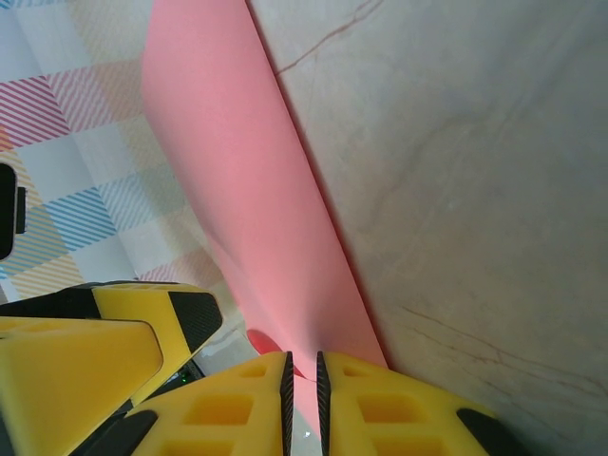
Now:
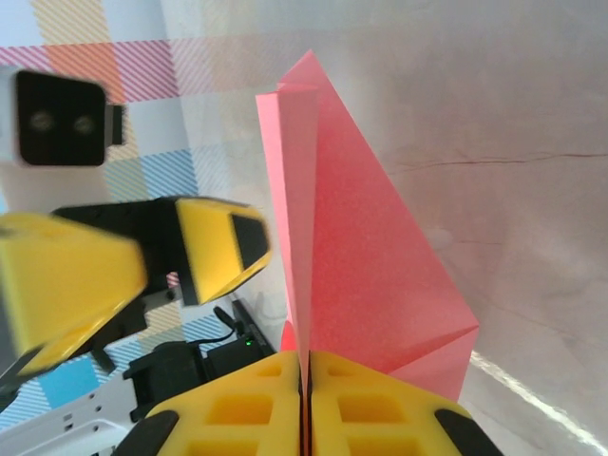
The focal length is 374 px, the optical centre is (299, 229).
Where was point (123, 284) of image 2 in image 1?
moved
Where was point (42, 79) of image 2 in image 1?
moved
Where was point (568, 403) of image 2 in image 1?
hidden
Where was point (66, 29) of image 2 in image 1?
out of view
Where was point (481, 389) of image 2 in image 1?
hidden
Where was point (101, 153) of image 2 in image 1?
moved
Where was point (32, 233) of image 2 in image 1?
moved
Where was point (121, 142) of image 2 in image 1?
moved
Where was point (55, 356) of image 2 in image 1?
moved
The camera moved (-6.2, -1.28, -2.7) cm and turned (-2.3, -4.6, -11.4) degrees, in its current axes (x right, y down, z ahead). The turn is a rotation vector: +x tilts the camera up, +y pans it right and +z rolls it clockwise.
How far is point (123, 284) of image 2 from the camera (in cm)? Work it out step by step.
Match in image 1: it moved, so can't triangulate
Depth by eye ≈ 11.3 cm
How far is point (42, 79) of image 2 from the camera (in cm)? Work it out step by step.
Match in image 1: it moved, so can't triangulate
Depth by eye ≈ 16.1 cm
